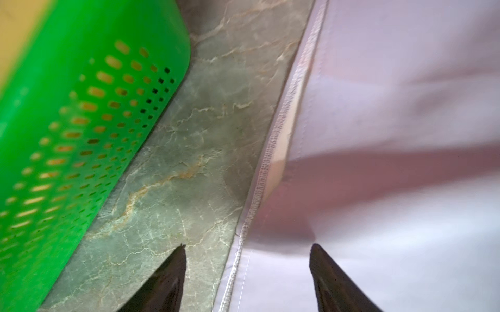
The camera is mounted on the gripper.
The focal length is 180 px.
- What three-part shift, in the hand's frame, reaches the green perforated basket located at 92,83 (meters)? Round it. Tell me briefly.
- Shift 0.07 m left, 0.08 m up and 0.02 m forward.
